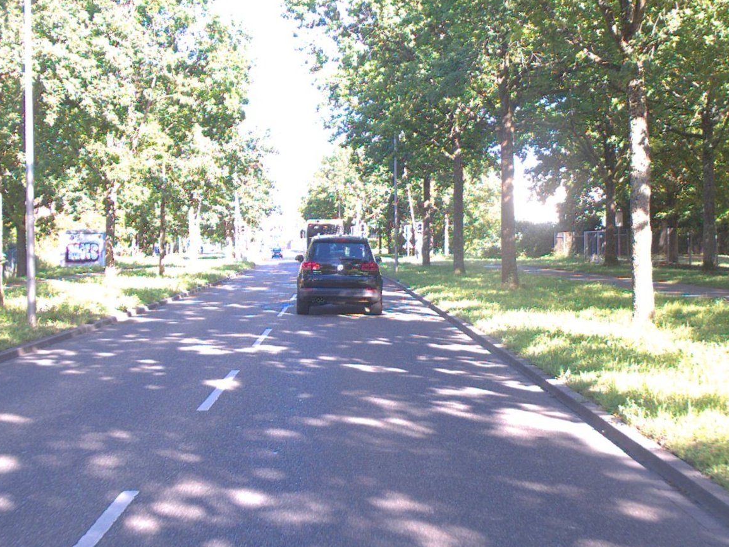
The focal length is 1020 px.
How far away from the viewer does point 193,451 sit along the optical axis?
299 inches

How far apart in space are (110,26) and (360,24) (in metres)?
8.32

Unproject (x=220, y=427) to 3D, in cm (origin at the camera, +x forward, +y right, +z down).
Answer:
(859, -120, 122)

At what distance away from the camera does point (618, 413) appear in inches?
343

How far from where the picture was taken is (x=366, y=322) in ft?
64.9

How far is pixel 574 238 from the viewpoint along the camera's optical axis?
62.5 m

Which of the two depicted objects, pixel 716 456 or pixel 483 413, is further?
pixel 483 413

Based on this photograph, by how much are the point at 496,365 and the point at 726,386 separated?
13.1 feet

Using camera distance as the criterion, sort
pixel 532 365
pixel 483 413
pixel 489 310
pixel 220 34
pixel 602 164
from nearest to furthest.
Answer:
pixel 483 413, pixel 532 365, pixel 489 310, pixel 220 34, pixel 602 164

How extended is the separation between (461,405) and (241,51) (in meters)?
25.3

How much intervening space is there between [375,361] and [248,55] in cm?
2124

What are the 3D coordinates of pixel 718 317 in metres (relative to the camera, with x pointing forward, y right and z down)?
(16.97, 5.91, 0.70)

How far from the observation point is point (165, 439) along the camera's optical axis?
26.1 feet

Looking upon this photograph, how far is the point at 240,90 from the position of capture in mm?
33972

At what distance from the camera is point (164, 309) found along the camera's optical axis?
25.3 metres

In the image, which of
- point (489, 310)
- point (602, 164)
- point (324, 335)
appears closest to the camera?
point (324, 335)

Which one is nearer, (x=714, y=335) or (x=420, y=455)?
(x=420, y=455)

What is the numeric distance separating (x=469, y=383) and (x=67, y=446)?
4.91 m

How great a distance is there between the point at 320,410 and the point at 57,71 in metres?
12.8

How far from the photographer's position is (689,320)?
1712 cm

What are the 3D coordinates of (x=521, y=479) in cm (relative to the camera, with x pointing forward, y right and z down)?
(666, 102, 128)

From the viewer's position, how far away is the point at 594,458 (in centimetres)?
732
